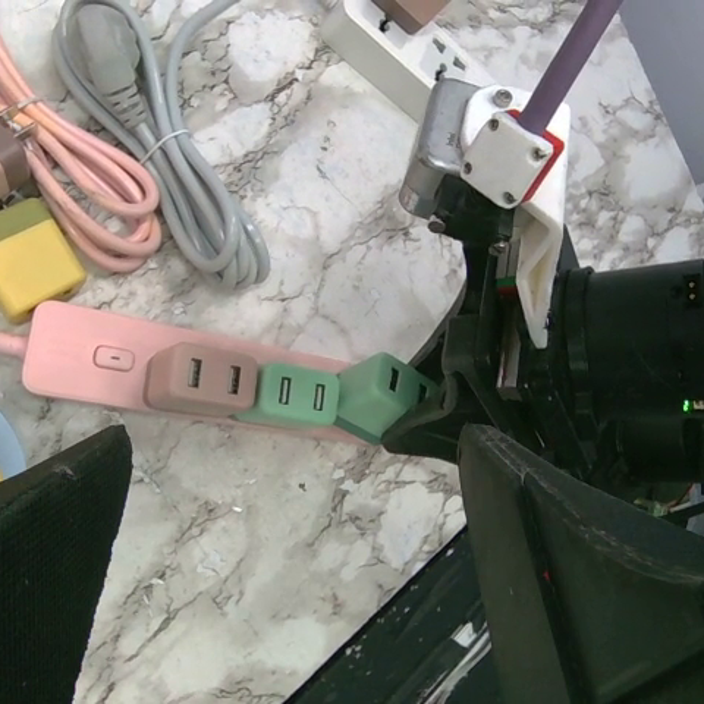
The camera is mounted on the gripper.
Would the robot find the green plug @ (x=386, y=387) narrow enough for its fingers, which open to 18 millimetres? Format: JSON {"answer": false}
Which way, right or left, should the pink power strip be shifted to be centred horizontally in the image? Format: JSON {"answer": "right"}
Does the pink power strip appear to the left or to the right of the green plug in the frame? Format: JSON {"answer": "left"}
